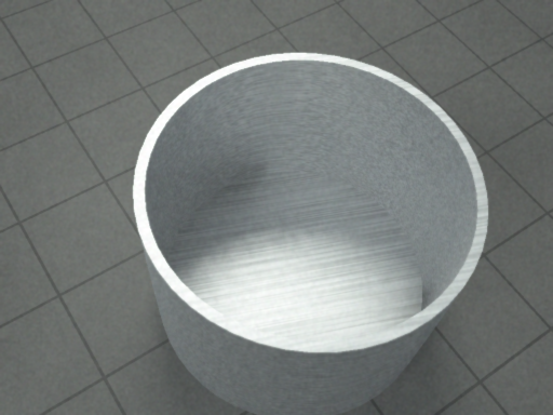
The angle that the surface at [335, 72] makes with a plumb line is 0°.
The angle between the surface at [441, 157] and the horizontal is 90°.
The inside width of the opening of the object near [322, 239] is 11.7 cm.
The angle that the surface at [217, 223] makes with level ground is 0°.
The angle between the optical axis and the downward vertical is 32°.
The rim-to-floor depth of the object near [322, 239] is 7.8 cm.
